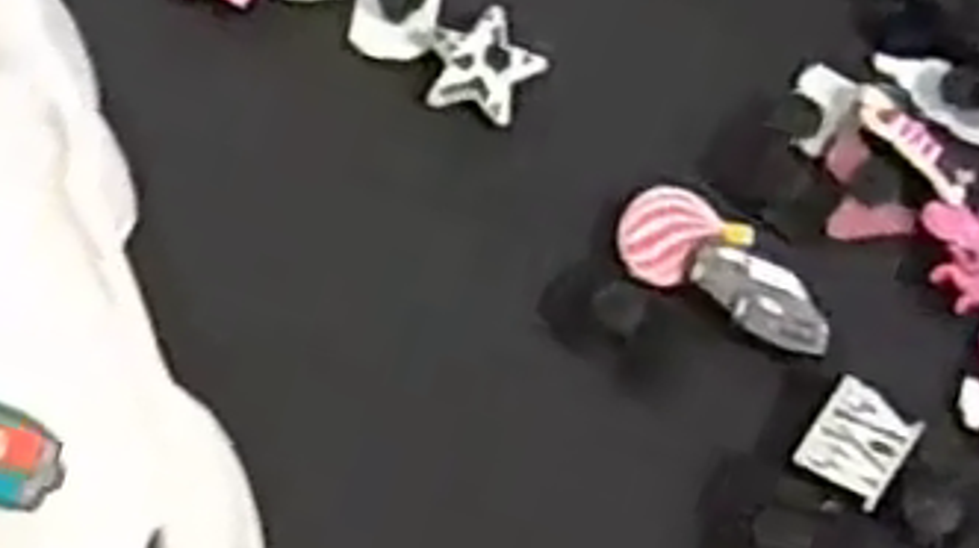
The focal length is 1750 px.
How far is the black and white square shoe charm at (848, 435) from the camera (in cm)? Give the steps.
Edge pixels: (874, 389), (814, 482)
True size ≈ 2.4 cm
Size in pixels = √((874 - 814)² + (482 - 389)²) = 111 px
Distance from the camera = focal length × true size / size in pixels = 1750 × 2.4 / 111 = 37.8 cm
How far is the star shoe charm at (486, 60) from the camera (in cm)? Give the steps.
Edge pixels: (501, 6), (469, 109)
True size ≈ 2.6 cm
Size in pixels = √((501 - 469)² + (109 - 6)²) = 108 px
Distance from the camera = focal length × true size / size in pixels = 1750 × 2.6 / 108 = 42.1 cm
